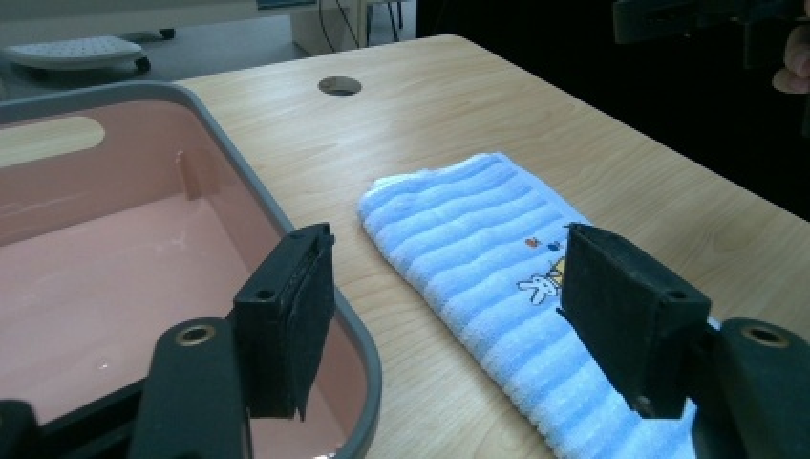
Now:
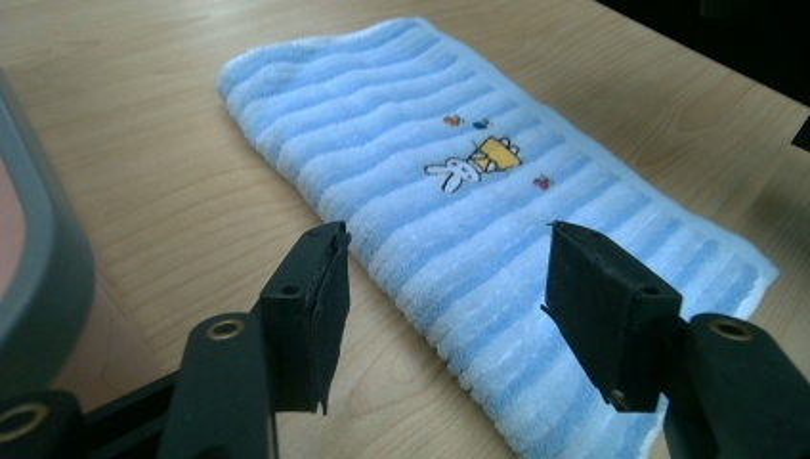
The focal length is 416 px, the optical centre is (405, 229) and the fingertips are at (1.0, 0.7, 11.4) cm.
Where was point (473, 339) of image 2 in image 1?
[566, 420]
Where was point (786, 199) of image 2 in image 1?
out of view
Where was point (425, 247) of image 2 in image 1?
[525, 348]
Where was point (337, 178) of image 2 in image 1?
[456, 291]
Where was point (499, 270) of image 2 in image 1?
[579, 369]
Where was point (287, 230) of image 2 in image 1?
[414, 326]
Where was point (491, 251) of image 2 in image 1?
[572, 353]
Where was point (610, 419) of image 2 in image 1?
out of view
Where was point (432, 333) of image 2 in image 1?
[534, 414]
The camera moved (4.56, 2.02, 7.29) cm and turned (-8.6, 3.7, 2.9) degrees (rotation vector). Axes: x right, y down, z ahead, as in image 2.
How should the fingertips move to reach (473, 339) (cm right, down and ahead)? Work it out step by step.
Match in image 1: (566, 420)
Lens distortion: small
Without the rotation = (566, 420) rotated by (8.6, -3.7, -2.9) degrees = (535, 339)
Shift in x = 535 − 473 = 62 px
Pixels from centre = 535 − 405 = 130 px
Depth = (focal length × move right − pixels from centre × move ahead) / shift = (416 × 4.56 − 130 × 7.29) / 62 = (1896.96 − 947.7) / 62 = 949.26 / 62 = 15.3 cm
Right of the camera = (x − centre x) × depth / focal length = (473 − 405) × 15.3 / 416 = 2.5 cm
Down from the camera = (y − centre y) × depth / focal length = (339 − 229) × 15.3 / 416 = 4.0 cm
Offset = (right, down, depth) − fingertips = (2.5, 4.0, 15.3) − (1.0, 0.7, 11.4) = (1.5, 3.3, 3.9) cm
Would the fingertips close on that exact spot? no
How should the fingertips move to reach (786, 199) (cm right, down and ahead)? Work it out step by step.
Match in image 1: out of view, so can't triangulate
Estimated depth ≈ 24.1 cm
Right of the camera ≈ 22.3 cm
Down from the camera ≈ -1.8 cm
Offset = (right, down, depth) − fingertips = (22.3, -1.8, 24.1) − (1.0, 0.7, 11.4) = (21.3, -2.5, 12.7) cm
Would the fingertips close on that exact spot? no
